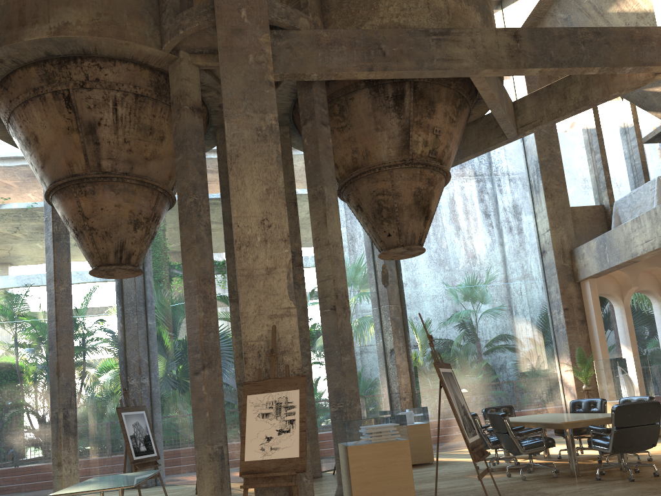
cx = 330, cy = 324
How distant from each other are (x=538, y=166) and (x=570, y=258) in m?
2.24

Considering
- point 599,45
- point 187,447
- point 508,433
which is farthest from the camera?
point 187,447

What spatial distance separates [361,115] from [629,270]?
724 cm

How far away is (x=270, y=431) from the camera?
18.3 feet

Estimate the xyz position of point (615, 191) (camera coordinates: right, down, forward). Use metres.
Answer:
(27.95, -13.06, 55.64)

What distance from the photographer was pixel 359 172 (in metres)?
9.20

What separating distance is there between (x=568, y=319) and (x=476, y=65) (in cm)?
635

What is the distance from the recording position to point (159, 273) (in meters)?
43.4

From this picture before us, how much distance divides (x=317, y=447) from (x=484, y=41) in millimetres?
6908

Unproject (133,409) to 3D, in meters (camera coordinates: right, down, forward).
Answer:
(-3.29, 1.41, 9.46)

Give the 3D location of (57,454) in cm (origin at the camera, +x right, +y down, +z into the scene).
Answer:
(-474, 225, 987)

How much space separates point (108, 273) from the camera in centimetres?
908

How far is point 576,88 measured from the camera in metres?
9.59

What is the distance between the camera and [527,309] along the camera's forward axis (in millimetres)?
52699

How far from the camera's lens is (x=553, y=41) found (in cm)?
830

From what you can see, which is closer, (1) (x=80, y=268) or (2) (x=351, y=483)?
(2) (x=351, y=483)

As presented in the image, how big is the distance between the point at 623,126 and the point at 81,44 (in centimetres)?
5043

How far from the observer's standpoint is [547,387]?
4908 cm

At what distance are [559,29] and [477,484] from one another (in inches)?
262

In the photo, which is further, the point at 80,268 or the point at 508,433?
the point at 80,268

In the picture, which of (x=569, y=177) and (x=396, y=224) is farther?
(x=569, y=177)

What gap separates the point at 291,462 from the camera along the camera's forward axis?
17.6ft

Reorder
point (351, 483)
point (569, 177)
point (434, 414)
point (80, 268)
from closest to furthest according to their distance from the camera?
point (351, 483), point (80, 268), point (434, 414), point (569, 177)
